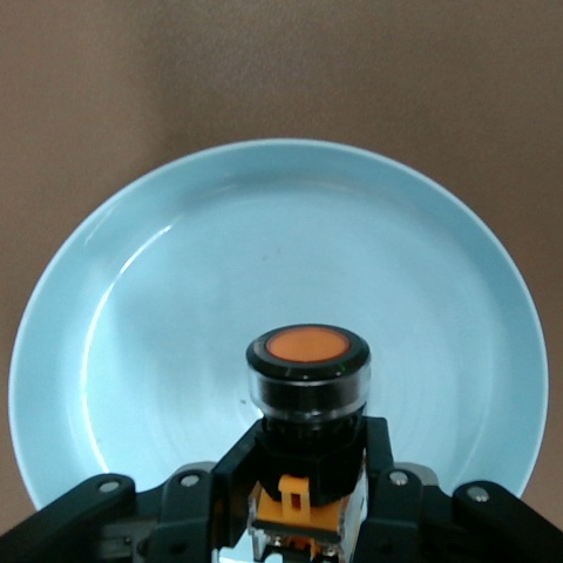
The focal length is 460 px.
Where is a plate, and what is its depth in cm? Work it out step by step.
Location: (241, 241)
Opposite edges: (20, 326), (535, 312)
Span in pixels = √((535 - 20)² + (326 - 312)²) = 515 px
True span ≈ 17.5 cm
Depth = focal length · true span / span in pixels = 460 · 17.5 / 515 = 15.6 cm
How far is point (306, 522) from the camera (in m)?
0.127
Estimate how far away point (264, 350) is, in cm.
13.3
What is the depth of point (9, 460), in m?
0.170
